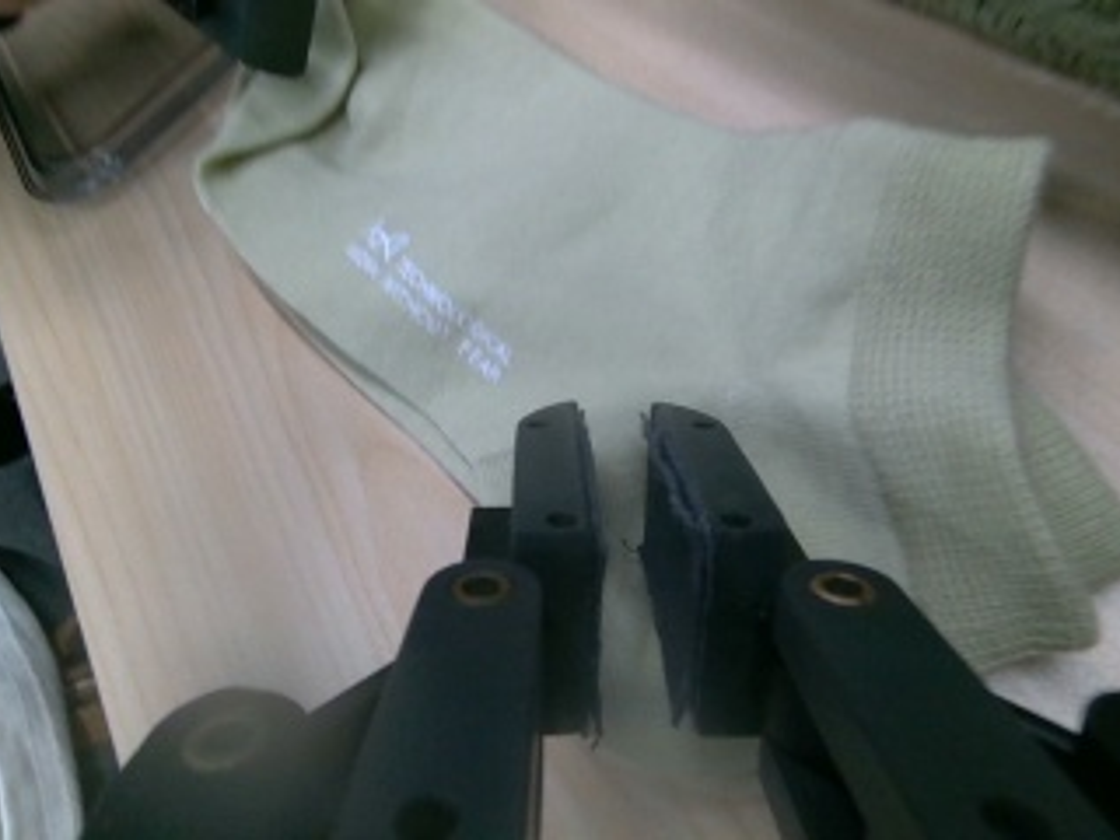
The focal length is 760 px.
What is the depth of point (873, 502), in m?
0.089
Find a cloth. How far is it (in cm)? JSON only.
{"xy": [530, 243], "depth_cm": 13.3}
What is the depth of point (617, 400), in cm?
10.8
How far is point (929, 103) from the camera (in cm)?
13.1
